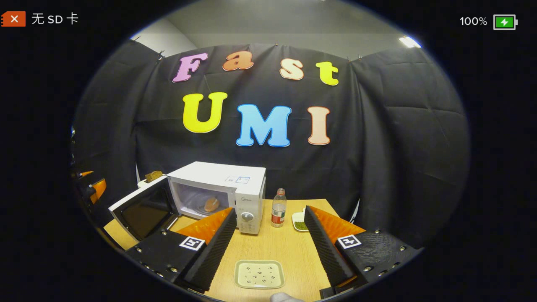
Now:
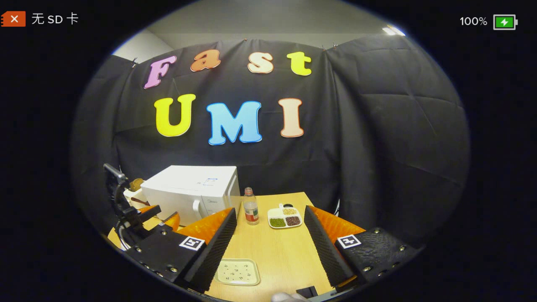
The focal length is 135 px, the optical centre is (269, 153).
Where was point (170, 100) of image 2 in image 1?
[200, 96]
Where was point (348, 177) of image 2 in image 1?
[368, 186]
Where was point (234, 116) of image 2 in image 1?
[264, 119]
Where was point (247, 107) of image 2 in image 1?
[278, 111]
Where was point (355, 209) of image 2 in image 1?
[372, 217]
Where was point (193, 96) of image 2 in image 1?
[224, 95]
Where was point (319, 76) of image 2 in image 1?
[346, 87]
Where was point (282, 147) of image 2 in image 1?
[308, 154]
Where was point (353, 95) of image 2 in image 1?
[377, 107]
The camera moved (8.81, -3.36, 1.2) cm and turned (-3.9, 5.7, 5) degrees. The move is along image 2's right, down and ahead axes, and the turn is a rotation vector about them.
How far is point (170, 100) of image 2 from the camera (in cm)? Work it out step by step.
Match in image 1: (200, 96)
Lens distortion: too large to triangulate
Estimated depth ≈ 66.0 cm
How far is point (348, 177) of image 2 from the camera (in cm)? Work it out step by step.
Match in image 1: (368, 186)
Lens distortion: too large to triangulate
Estimated depth ≈ 76.5 cm
